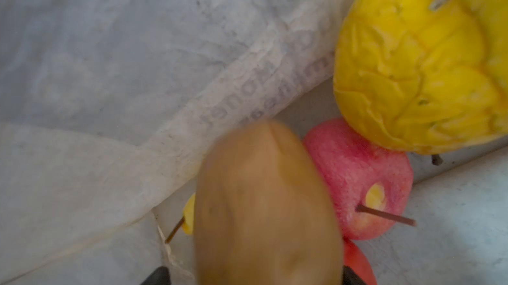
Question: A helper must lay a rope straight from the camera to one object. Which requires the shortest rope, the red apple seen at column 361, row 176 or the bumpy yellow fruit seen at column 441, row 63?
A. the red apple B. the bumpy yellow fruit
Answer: B.

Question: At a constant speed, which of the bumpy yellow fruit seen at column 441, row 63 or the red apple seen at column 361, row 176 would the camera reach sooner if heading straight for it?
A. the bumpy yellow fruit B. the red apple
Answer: A.

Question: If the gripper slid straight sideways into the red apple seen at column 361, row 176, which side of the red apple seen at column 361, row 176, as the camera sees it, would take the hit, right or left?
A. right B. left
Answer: B.

